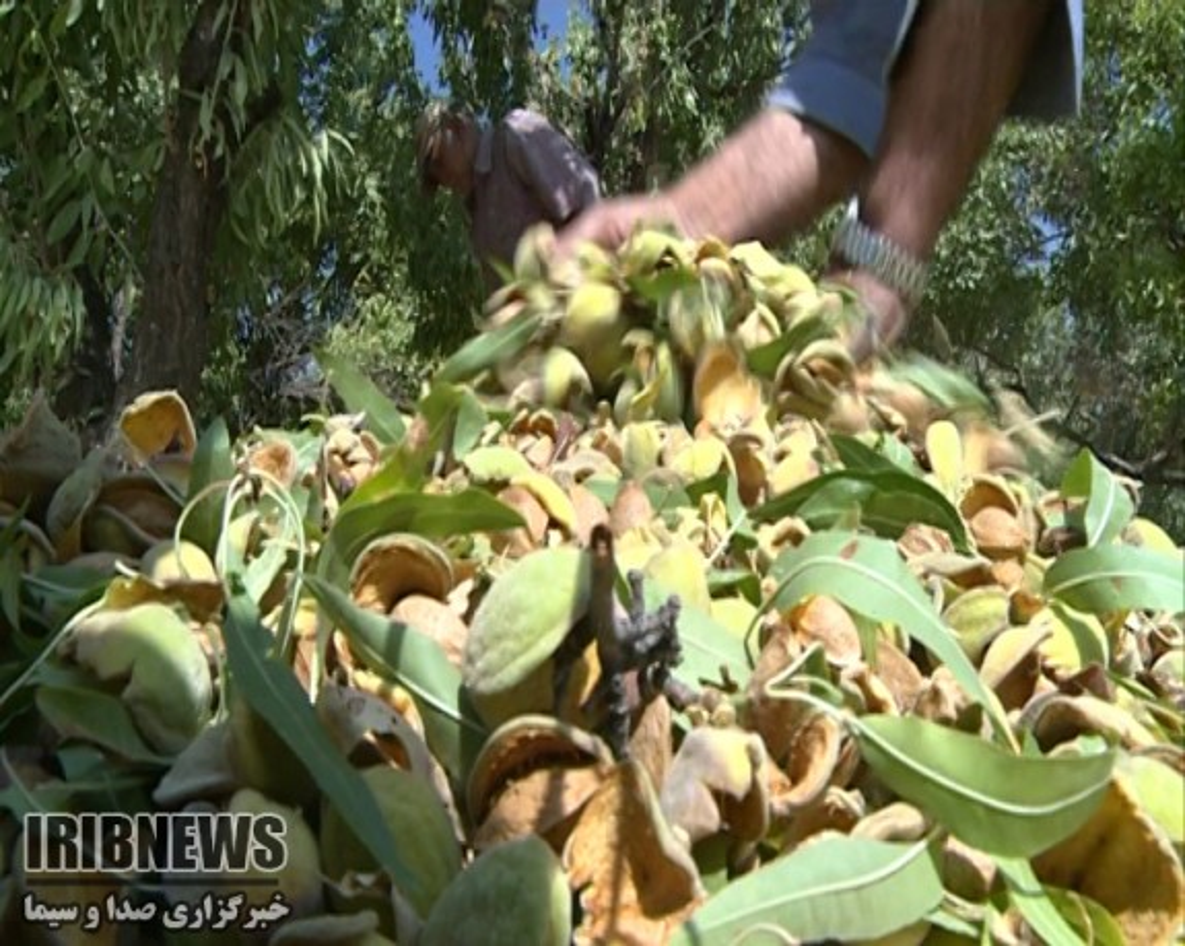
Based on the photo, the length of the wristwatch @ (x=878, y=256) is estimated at 0.07 meters.
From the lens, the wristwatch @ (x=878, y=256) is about 1.40 meters away.
